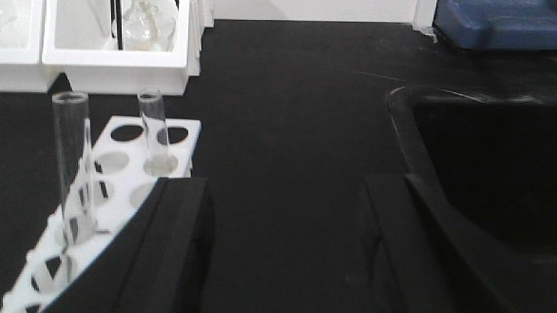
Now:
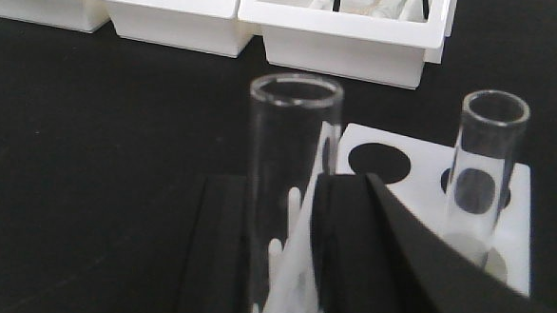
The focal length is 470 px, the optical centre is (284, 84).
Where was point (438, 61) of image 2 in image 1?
[197, 74]
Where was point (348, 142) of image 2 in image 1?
[111, 125]
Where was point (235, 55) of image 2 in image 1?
[45, 91]
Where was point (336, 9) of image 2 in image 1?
[120, 47]
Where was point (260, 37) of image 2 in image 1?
[64, 75]
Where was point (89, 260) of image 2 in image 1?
out of view
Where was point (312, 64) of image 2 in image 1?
[107, 88]
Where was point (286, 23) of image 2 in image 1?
[81, 62]
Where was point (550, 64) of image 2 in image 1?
[268, 66]
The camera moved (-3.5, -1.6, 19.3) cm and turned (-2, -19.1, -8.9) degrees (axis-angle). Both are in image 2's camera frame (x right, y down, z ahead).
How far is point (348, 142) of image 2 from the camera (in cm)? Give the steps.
In image 1: (111, 125)
Lens distortion: small
Corrected for the turn = (111, 125) rotated by (2, 19.1, 8.9) degrees = (272, 93)
Parallax in x = 272 - 348 = -76 px
Pixels from centre = 272 - 284 = -12 px
Depth = (focal length · move right - pixels from centre · move ahead) / parallax = (470 · (-3.5) - (-12) · 19.3) / (-76) = (-1645 - (-231.6)) / (-76) = -1413.4 / (-76) = 18.6 cm
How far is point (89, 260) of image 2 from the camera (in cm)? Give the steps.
In image 1: out of view, so can't triangulate
Depth ≈ 26.0 cm
